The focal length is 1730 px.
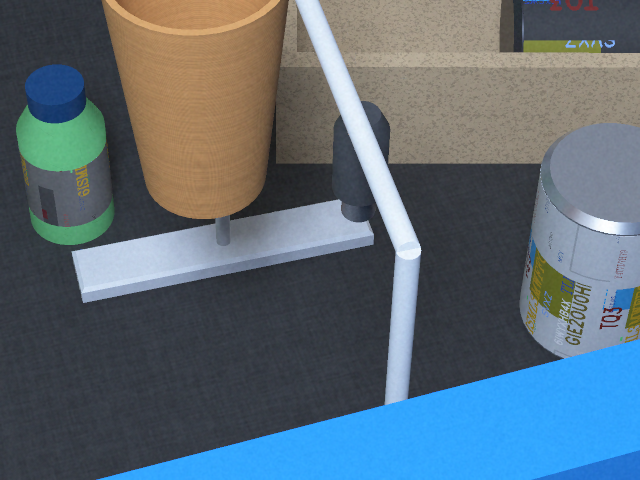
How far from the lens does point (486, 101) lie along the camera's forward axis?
3.117ft

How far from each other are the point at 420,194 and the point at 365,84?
0.074 m

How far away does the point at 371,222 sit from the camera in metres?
0.956

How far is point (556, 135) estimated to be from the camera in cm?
97.1

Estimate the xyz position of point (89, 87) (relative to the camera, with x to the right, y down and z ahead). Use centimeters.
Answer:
(-13.6, -9.0, 102.3)

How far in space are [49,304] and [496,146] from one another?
26.5 cm

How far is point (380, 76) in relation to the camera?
93.5 centimetres

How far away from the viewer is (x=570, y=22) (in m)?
0.963

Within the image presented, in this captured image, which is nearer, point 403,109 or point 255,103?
point 255,103

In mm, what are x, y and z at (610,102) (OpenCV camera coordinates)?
(160, -76, 952)

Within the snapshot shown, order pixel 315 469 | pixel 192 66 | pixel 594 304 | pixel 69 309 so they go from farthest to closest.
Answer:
pixel 69 309, pixel 594 304, pixel 192 66, pixel 315 469

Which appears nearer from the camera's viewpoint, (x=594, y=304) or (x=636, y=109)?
(x=594, y=304)

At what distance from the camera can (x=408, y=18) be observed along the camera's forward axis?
1063 mm

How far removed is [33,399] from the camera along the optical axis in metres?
0.875

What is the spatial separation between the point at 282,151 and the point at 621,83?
192 millimetres

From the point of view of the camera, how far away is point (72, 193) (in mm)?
912

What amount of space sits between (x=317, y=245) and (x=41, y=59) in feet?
0.744
